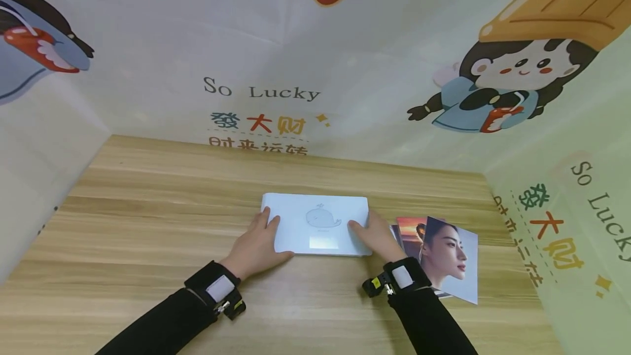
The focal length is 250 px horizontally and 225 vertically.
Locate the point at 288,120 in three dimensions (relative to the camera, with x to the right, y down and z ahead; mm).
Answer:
(-77, -139, 564)

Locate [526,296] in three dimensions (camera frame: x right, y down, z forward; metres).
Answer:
(0.430, 0.284, 0.539)

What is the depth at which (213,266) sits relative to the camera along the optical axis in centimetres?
38.0

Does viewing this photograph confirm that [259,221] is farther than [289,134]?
No

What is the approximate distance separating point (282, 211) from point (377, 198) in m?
0.240

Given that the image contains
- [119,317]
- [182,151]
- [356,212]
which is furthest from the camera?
[182,151]

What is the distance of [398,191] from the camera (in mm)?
660

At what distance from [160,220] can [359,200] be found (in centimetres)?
42.4

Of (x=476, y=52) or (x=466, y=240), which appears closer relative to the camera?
(x=476, y=52)

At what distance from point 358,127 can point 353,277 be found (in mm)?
357

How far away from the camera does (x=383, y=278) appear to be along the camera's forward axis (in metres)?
0.421

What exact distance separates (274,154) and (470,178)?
559mm

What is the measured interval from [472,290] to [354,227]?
0.951 feet

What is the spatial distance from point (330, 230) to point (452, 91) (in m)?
0.381

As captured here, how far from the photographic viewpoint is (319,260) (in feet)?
1.690

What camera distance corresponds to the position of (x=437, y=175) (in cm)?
72.0

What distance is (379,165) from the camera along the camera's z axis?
2.311 feet

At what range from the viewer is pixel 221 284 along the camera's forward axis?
1.186 ft

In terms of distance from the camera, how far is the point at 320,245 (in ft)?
1.692

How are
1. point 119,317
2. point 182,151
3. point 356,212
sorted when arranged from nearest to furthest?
1. point 119,317
2. point 356,212
3. point 182,151

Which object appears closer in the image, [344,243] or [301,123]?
[344,243]

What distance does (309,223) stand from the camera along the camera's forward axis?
1.770ft

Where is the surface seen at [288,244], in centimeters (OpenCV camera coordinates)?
(-7.0, 15.2, 51.2)
